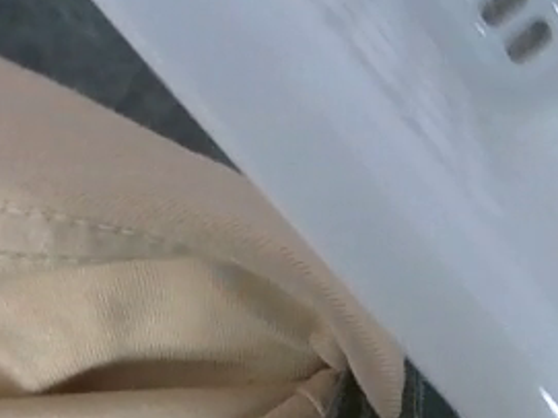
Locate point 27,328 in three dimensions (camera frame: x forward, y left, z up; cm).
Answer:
(15.7, 4.6, -2.2)

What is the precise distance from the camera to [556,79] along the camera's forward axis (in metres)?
0.16

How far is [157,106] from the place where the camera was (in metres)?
0.17

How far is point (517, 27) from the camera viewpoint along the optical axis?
0.543 feet

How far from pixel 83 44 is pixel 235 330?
0.07m

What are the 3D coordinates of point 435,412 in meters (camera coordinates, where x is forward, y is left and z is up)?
(0.103, -0.021, -0.027)

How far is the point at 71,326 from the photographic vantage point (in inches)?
6.12

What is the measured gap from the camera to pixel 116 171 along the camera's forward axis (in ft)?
0.49

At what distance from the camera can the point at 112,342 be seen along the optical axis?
0.509ft

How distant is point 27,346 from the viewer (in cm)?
15.7

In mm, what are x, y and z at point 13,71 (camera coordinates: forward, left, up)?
(165, 50, 26)

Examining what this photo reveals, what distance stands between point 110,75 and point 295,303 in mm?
62

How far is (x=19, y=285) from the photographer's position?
0.510ft

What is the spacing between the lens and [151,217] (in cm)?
14.9
